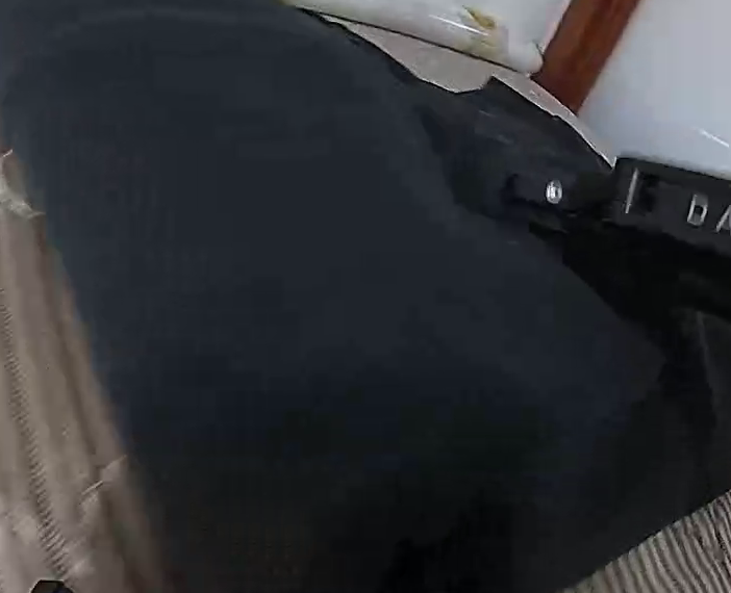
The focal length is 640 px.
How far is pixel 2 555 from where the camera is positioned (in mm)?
107

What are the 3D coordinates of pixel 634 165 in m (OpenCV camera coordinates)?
(0.065, -0.033, 0.143)

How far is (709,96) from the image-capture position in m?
0.646

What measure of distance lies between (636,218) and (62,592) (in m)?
0.148

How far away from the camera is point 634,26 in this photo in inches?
27.85

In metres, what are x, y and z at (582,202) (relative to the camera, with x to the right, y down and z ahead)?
(0.059, -0.027, 0.167)

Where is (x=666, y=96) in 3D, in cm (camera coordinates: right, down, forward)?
(36.7, -25.4, 69.2)

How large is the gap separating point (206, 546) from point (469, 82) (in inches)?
19.45

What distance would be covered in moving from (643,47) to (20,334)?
77.7 centimetres

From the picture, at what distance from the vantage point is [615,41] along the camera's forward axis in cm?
72.8

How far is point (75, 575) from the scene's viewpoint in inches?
4.36

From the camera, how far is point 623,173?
147 mm

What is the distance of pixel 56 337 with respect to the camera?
0.156 m

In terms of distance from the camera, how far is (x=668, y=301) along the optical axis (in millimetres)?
171

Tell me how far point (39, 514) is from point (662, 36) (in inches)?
31.70

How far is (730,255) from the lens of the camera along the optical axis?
0.126 m

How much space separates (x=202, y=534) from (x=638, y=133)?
2.516 feet
